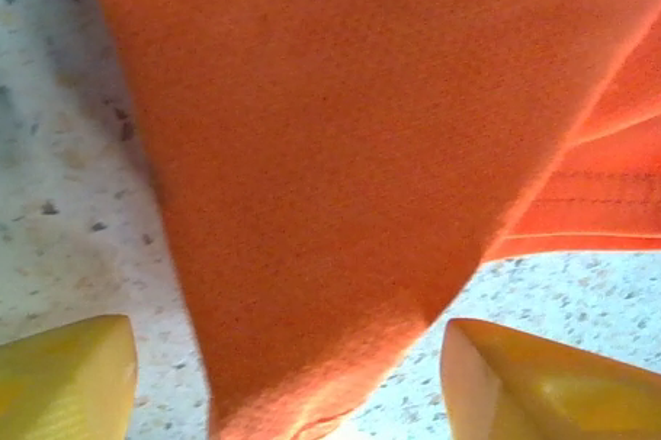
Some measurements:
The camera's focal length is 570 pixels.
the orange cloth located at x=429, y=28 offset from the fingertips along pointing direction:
0.015 meters.
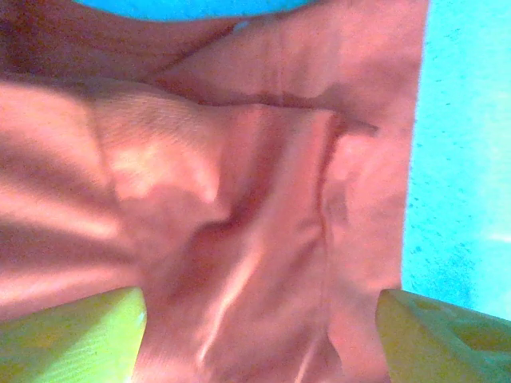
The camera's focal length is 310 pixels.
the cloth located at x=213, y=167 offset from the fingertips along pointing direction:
0.050 meters.
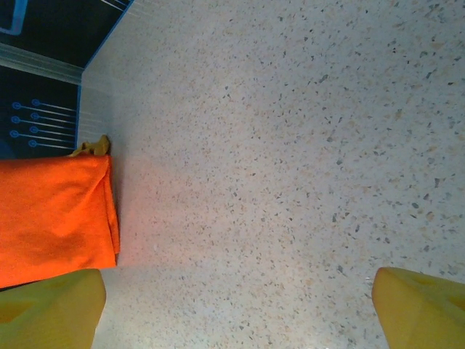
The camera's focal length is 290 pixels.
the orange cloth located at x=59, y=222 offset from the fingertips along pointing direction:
0.274 meters.
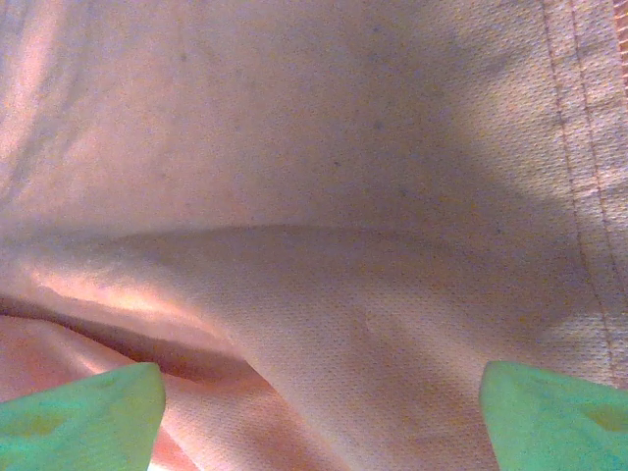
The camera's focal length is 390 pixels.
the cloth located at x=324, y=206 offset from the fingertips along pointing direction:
0.060 meters.
